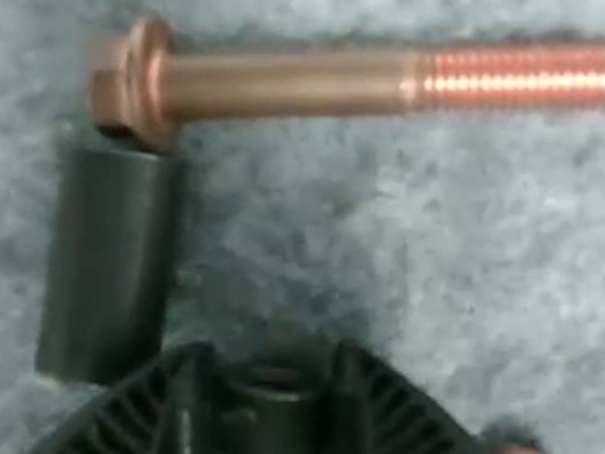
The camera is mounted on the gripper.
Depth reading at the long copper-coloured bolt located at column 360, row 81?
A. 57 mm
B. 122 mm
C. 27 mm
B. 122 mm
Does point column 279, row 66 sit beyond the 200 mm mark from the camera?
A. No
B. Yes
A. No
What distance separates point column 590, row 27 from the camera?
A. 51 mm
B. 79 mm
C. 121 mm
C. 121 mm
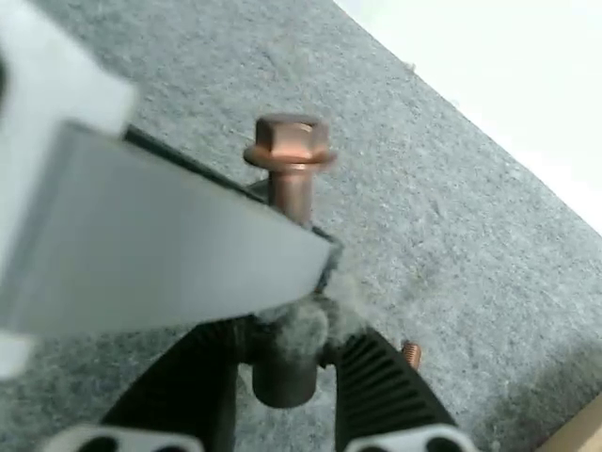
Depth reading at the dark sleeve located at column 282, row 373?
A. 190 mm
B. 112 mm
B. 112 mm
Does the bolt located at column 289, row 155 sit beyond the 50 mm mark from the camera?
A. Yes
B. No
A. Yes
What distance separates point column 55, row 18 from the camera?
A. 174 mm
B. 452 mm
C. 727 mm
D. 280 mm
D. 280 mm
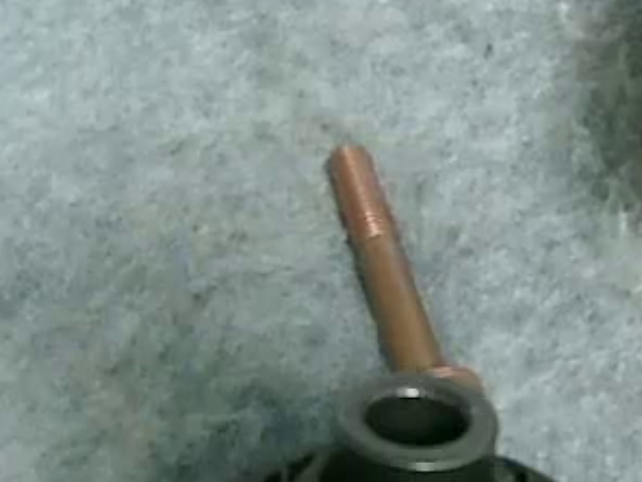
Depth reading at point column 578, row 348?
A. 112 mm
B. 189 mm
C. 66 mm
B. 189 mm
Does point column 415, row 237 sit beyond the 500 mm mark from the camera?
A. No
B. Yes
A. No
What distance separates point column 352, row 129 from the camera?
A. 237 mm
B. 145 mm
A. 237 mm
